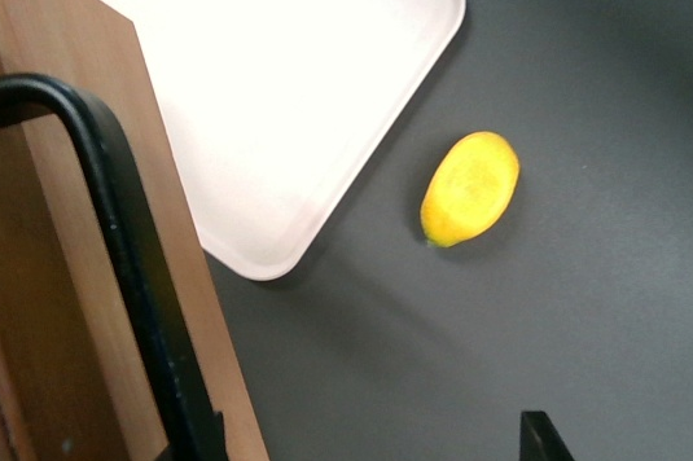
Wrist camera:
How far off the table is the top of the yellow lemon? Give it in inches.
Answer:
1.5
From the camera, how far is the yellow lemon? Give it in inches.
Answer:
13.0
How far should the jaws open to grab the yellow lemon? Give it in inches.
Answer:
2.1
